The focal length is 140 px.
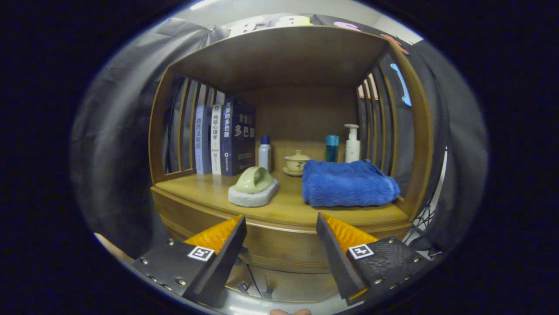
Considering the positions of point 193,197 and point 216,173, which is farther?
point 216,173

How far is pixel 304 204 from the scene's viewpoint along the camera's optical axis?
0.23 m

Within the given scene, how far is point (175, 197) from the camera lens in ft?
0.71

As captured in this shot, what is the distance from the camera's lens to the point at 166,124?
0.50 metres

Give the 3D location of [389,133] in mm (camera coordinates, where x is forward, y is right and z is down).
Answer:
(250, 238, -77)

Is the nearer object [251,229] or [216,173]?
[251,229]

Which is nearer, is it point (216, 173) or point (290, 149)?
point (216, 173)

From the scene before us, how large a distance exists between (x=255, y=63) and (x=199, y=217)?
439mm

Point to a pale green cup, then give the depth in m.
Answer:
[254,179], 0.238 m

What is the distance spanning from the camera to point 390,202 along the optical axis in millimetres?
202

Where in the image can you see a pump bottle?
[352,144]

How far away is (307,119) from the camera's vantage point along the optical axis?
48.0 centimetres

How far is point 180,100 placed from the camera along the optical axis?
520 mm

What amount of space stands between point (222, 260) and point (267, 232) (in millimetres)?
111

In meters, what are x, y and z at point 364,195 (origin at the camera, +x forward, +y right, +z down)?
(0.187, 0.123, 0.056)

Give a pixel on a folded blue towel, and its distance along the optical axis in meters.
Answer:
(349, 183), 0.202 meters

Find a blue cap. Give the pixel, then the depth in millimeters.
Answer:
[265, 140], 434 millimeters

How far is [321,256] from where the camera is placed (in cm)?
15.5

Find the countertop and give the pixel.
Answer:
(209, 186)

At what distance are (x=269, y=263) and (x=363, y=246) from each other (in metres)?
0.18

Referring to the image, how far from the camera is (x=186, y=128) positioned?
0.57 meters

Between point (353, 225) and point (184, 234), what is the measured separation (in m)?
0.32

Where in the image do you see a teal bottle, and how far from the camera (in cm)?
[332, 148], 39.9 cm
